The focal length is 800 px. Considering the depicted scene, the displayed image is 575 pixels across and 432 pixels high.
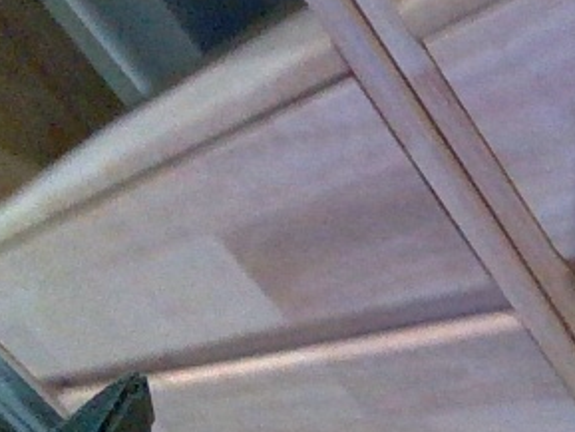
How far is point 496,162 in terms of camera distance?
0.349 meters

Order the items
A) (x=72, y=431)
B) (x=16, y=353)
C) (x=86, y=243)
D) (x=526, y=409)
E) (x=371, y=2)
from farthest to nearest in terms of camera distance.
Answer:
(x=16, y=353), (x=86, y=243), (x=526, y=409), (x=371, y=2), (x=72, y=431)

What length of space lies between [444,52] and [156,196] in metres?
0.227

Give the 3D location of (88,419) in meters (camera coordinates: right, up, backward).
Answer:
(-0.021, -0.022, -0.090)

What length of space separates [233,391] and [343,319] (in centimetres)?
15.3

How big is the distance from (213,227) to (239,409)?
0.622 feet

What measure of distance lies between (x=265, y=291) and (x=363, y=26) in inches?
8.35

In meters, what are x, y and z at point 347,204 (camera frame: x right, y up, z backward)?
(0.032, 0.006, -0.414)

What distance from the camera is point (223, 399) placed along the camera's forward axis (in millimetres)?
616

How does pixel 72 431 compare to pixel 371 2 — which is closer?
pixel 72 431

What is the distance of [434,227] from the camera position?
392mm

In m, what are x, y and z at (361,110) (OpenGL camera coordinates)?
(0.035, 0.049, -0.369)

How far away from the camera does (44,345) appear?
2.375 ft

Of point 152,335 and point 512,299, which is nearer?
point 512,299

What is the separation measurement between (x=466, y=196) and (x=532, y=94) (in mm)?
65

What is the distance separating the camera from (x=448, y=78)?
0.334 metres

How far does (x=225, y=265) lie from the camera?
0.505m

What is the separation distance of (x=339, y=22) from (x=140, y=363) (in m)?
0.391

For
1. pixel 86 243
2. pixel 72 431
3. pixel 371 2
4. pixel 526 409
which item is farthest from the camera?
pixel 86 243

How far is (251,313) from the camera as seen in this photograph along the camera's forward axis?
1.724 ft

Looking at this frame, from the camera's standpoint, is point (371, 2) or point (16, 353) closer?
point (371, 2)

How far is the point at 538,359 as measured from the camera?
0.413 metres

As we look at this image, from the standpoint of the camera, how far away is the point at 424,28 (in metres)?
0.326
